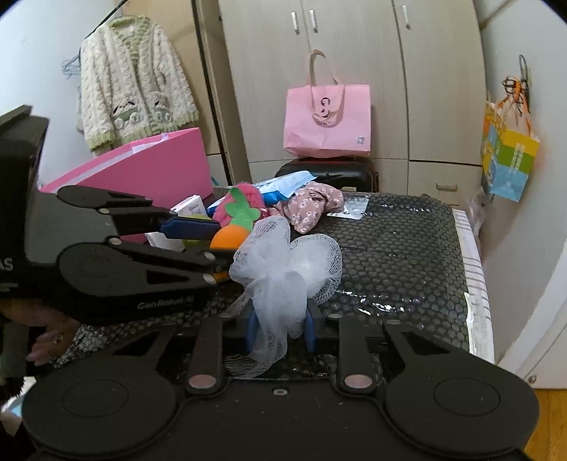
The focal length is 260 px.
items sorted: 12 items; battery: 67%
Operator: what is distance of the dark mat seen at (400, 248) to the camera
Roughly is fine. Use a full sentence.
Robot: Looking through the camera, the dark mat seen at (400, 248) is about 0.23 meters away.
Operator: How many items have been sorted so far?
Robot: 12 items
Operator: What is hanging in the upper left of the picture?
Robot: A cream-colored knitted cardigan or sweater is hanging there.
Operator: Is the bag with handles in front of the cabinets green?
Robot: No, that bag is pink.
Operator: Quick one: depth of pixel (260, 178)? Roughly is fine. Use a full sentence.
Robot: Along the camera's viewing axis, pixel (260, 178) is 1.21 meters out.
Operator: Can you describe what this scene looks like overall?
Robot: A black gripper reaches over a table covered with a dark, textured mat, with a bunched piece of sheer white fabric in front of it and several small colorful items behind. In the background there are pale cabinets, a hanging knitted garment and some bags.
